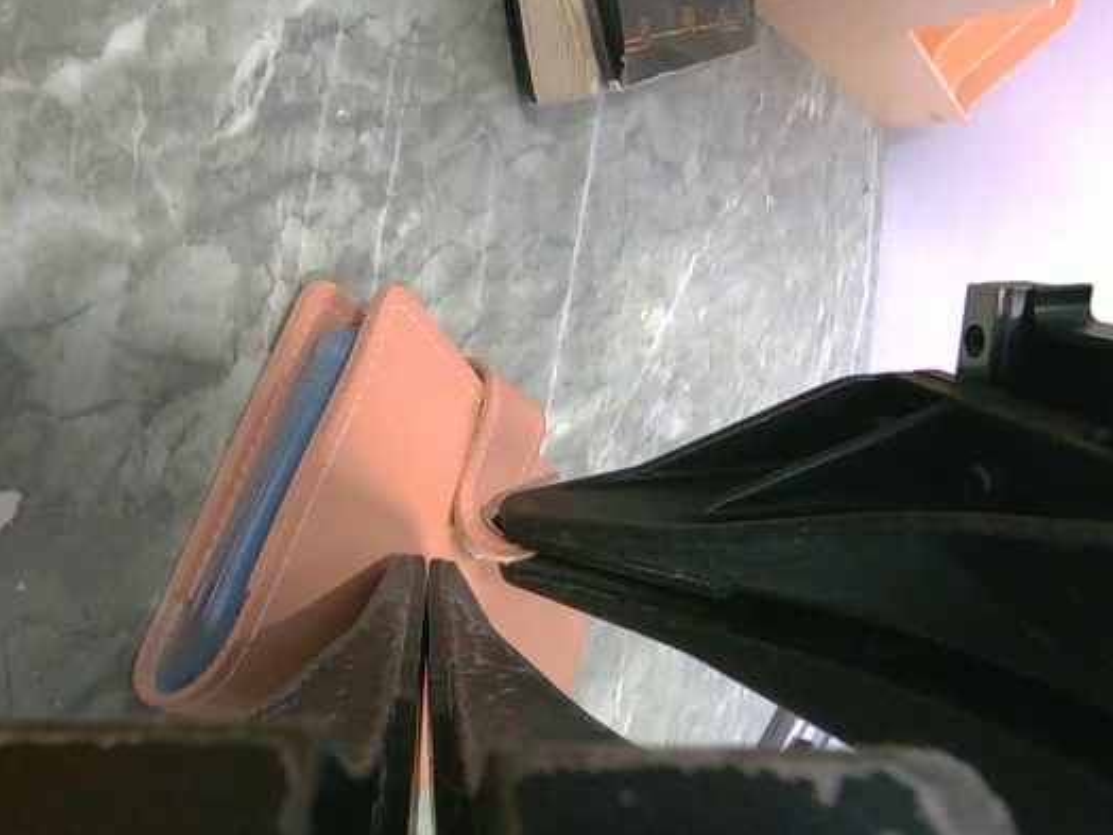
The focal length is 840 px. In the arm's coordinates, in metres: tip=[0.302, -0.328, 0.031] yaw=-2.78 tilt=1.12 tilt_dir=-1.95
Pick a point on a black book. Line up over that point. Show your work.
Black book: pixel (595, 22)
Where the gripper would land: (442, 577)
Gap right in the image ≈ 0.050 m
Gap up in the image ≈ 0.108 m
Image right, in the arm's axes = (cos(yaw), sin(yaw)) = (cos(-2.78), sin(-2.78)) = (-0.935, -0.354)
Image up, in the arm's axes = (-sin(yaw), cos(yaw)) = (0.354, -0.935)
Move = gap right * image right + gap up * image up = 0.050 * (-0.935, -0.354) + 0.108 * (0.354, -0.935) = (-0.009, -0.119) m
Target = tip + move = (0.302, -0.328) + (-0.009, -0.119) = (0.293, -0.447) m
Length of the move = sqrt((-0.009)^2 + (-0.119)^2) = 0.119 m
Already lined up (within 0.02 m)? 0.119 >= 0.02, so no
